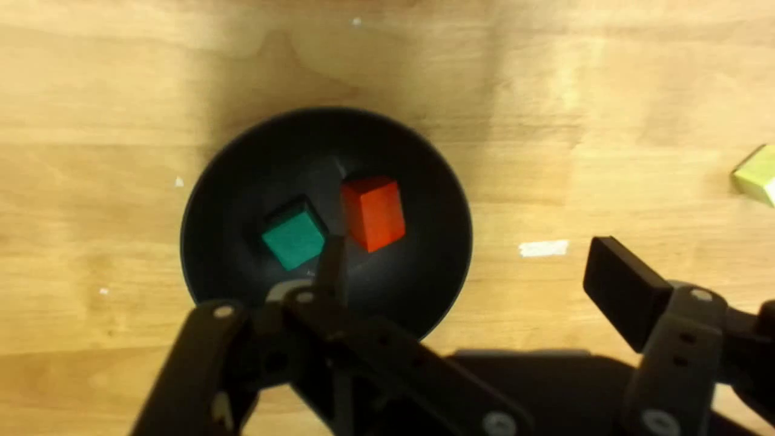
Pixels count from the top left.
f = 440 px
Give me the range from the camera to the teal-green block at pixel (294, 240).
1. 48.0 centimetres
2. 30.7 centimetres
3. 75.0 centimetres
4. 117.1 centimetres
2

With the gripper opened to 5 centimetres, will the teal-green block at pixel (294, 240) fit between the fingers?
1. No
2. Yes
2

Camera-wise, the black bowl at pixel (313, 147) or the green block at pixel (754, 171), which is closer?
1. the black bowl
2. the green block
1

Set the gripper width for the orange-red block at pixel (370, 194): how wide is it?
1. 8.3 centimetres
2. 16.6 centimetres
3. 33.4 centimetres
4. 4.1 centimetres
4

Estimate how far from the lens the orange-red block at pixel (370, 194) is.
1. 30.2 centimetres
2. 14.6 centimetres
1

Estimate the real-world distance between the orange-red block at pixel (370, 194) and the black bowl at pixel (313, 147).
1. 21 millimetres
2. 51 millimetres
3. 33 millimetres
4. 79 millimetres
2

